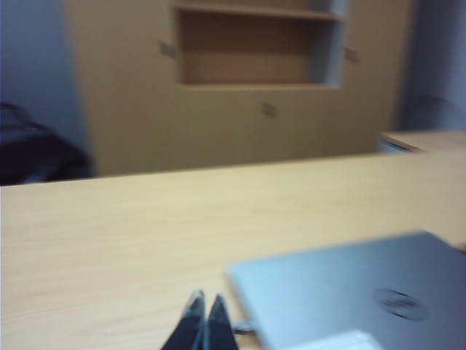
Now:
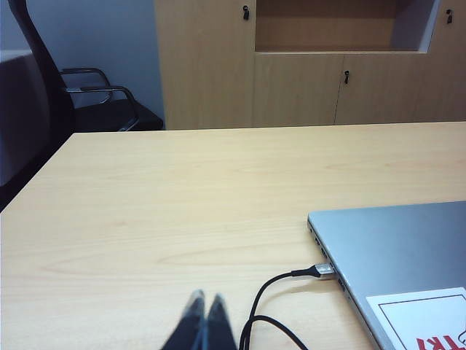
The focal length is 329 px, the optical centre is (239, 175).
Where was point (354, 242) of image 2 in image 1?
[275, 293]
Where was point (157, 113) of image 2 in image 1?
[80, 149]
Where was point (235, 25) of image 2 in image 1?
[159, 60]
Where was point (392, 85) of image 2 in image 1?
[310, 116]
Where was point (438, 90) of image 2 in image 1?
[349, 118]
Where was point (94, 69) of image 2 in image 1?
[6, 105]
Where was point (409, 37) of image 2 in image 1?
[320, 72]
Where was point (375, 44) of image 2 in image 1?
[292, 78]
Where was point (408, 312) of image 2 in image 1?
out of view
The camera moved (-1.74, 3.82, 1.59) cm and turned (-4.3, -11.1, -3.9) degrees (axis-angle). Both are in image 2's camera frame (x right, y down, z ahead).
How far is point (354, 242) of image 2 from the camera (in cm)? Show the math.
In image 1: (275, 293)
Lens distortion: small
Corrected for the turn = (275, 293) rotated by (4.3, 11.1, 3.9) degrees = (332, 274)
Shift in y = 274 - 242 = 32 px
Pixels from centre = 274 - 175 = 99 px
Depth = (focal length * move down - pixels from centre * move ahead) / shift = (329 * 3.82 - 99 * 1.59) / 32 = (1256.78 - 157.41) / 32 = 1099.37 / 32 = 34.4 cm
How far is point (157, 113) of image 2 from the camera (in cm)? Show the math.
In image 1: (80, 149)
Lens distortion: small
Corrected for the turn = (80, 149) rotated by (4.3, 11.1, 3.9) degrees = (154, 119)
Shift in y = 119 - 113 = 6 px, too small to triangulate
Depth by eye: about 235.6 cm
